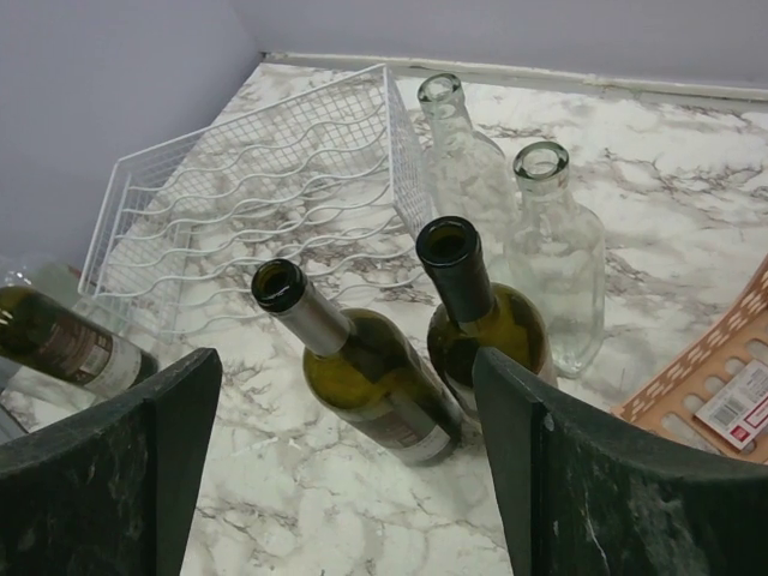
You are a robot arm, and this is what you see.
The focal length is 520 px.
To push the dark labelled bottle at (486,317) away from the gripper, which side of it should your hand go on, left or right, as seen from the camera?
Left
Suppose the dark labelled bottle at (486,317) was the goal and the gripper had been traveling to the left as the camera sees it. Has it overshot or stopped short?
Overshot
